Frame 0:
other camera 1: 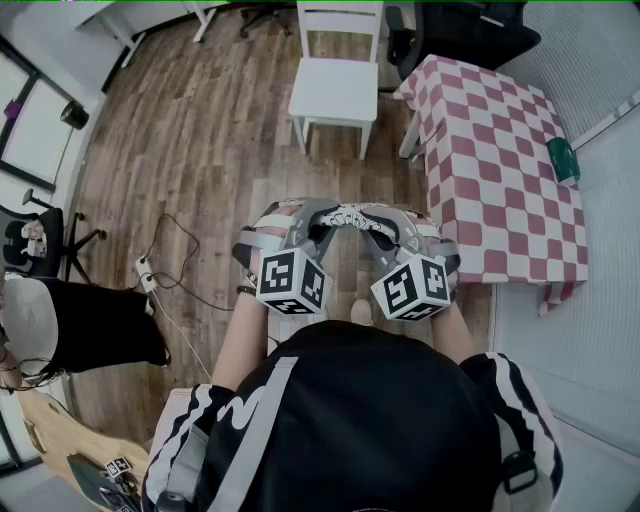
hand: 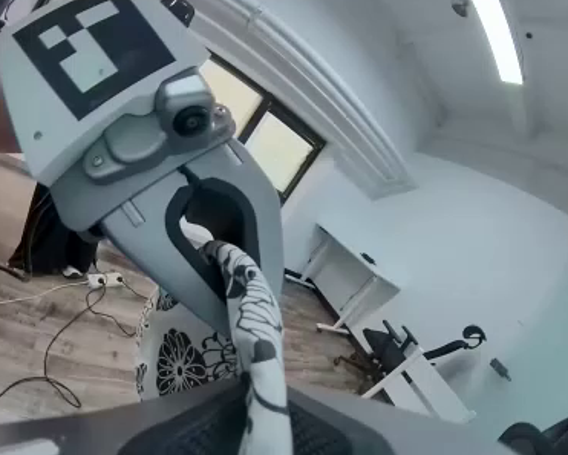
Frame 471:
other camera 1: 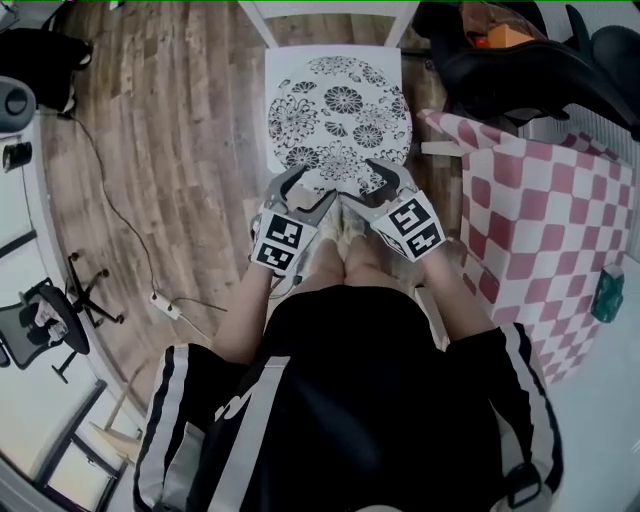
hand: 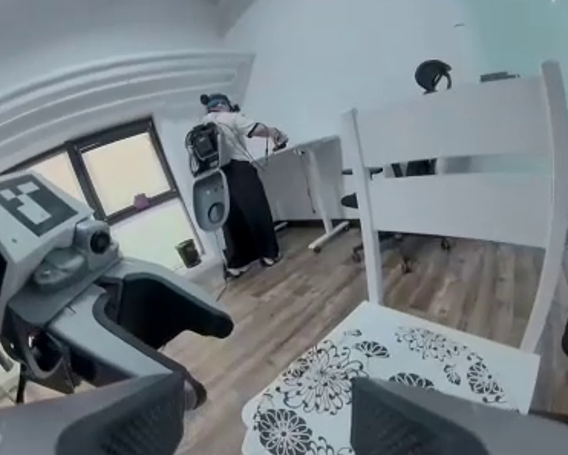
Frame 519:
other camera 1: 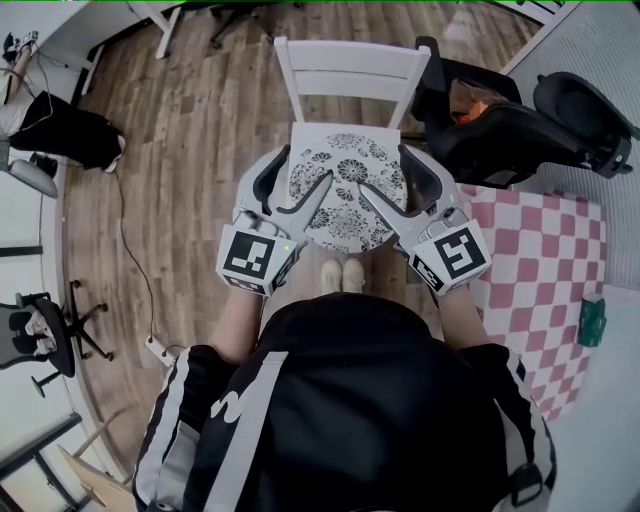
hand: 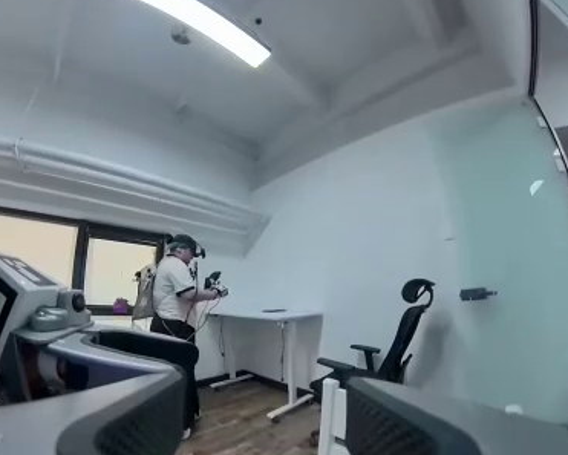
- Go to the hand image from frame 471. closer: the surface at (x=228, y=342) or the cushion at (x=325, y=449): the cushion at (x=325, y=449)
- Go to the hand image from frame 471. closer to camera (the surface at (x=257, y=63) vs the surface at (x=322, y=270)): the surface at (x=322, y=270)
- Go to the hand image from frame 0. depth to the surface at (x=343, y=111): 2.3 metres
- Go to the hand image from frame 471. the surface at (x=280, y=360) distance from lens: 1.0 metres
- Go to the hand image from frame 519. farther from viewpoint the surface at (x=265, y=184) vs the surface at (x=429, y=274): the surface at (x=265, y=184)
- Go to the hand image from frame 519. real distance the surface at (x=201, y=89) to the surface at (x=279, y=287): 2.5 metres
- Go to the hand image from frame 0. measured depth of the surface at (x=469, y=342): 1.5 metres
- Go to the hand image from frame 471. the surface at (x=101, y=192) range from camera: 2.0 metres
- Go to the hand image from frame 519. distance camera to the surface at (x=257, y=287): 2.8 metres
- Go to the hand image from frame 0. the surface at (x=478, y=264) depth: 1.9 metres
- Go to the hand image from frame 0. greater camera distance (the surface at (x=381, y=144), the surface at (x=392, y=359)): the surface at (x=381, y=144)
